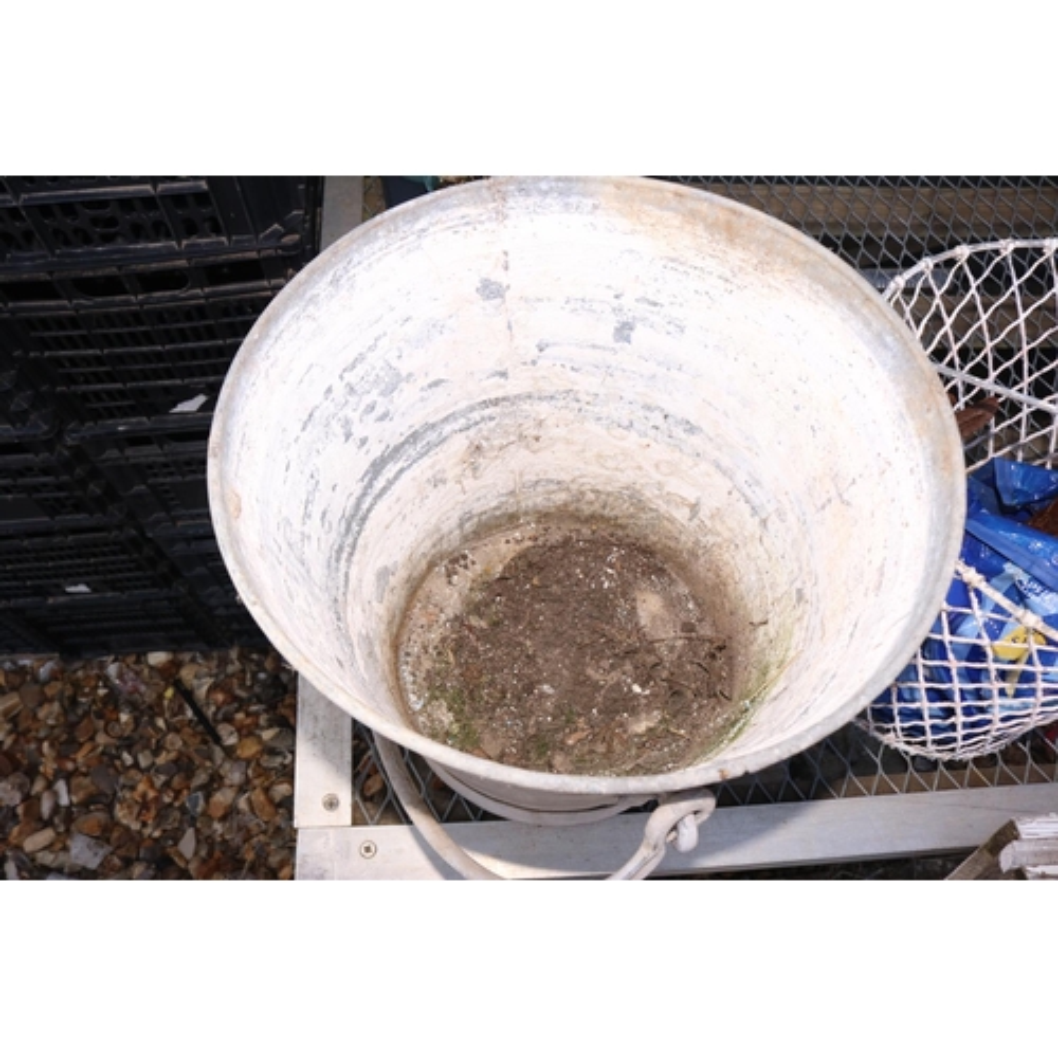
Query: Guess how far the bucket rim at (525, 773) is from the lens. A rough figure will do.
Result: 53 centimetres
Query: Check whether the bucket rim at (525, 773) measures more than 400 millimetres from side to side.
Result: nope
